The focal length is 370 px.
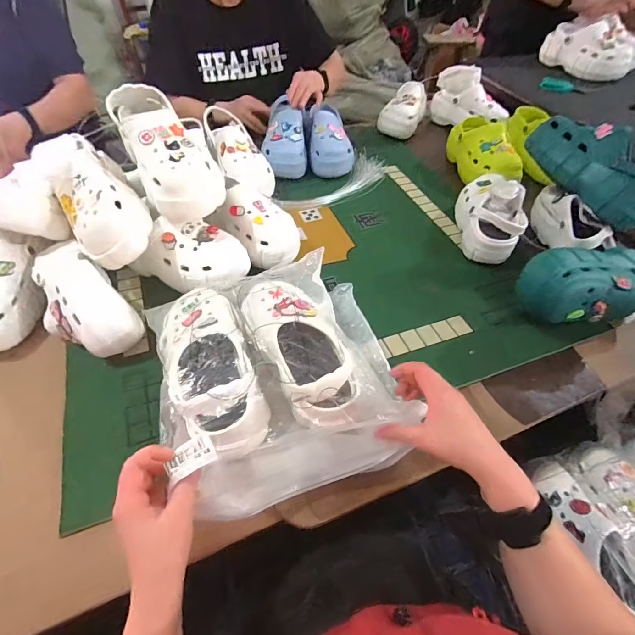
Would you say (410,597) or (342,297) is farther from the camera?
(342,297)

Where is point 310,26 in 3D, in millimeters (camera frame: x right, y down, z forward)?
(-20, -862, 1134)

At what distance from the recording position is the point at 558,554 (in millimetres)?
335

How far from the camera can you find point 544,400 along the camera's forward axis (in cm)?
54.6

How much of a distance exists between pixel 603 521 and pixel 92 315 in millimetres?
823

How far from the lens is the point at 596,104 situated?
1.13m

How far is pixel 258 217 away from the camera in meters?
0.67

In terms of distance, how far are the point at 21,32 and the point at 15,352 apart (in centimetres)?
92.9

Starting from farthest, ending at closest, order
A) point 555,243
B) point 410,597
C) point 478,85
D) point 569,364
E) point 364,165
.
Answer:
point 478,85
point 364,165
point 555,243
point 569,364
point 410,597

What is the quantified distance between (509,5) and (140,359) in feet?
5.37

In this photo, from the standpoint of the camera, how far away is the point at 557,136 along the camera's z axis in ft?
2.34

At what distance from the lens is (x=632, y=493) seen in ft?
1.90

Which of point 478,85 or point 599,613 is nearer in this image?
point 599,613

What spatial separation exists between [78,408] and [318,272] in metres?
0.41

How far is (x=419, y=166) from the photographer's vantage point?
3.589 ft

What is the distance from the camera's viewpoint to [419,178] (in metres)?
1.06

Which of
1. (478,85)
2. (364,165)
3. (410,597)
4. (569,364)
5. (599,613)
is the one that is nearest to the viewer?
(599,613)

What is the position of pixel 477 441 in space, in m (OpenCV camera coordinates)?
(0.166, 0.128, 0.368)

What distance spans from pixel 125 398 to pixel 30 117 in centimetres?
82.6

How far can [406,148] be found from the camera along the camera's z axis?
1116 mm

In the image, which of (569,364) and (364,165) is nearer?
(569,364)

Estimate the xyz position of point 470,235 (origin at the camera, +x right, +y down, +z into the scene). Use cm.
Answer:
(30.2, -16.1, 72.5)

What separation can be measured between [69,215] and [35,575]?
0.48 m
